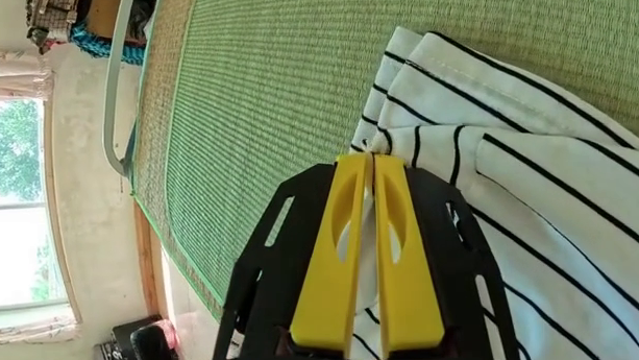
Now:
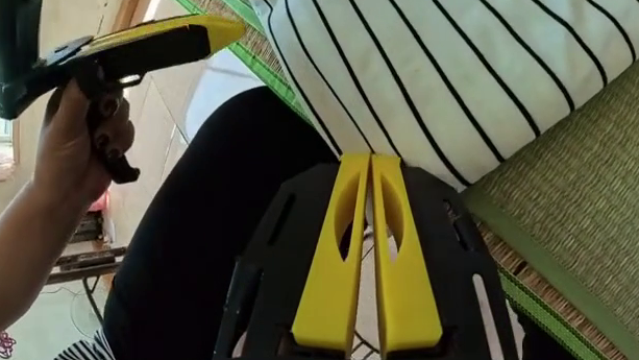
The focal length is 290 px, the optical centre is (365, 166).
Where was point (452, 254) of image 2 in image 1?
on the gripper
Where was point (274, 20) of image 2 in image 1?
out of view
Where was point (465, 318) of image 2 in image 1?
on the gripper
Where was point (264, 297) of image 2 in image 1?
on the gripper
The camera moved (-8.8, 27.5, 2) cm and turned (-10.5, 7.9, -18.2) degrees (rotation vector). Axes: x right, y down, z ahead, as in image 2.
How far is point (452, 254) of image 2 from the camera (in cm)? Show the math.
Same point in image 1: it moves with the camera, so can't triangulate
Estimated depth: about 7.8 cm
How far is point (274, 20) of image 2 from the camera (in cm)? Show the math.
Same point in image 1: out of view, so can't triangulate
Estimated depth: about 21.4 cm
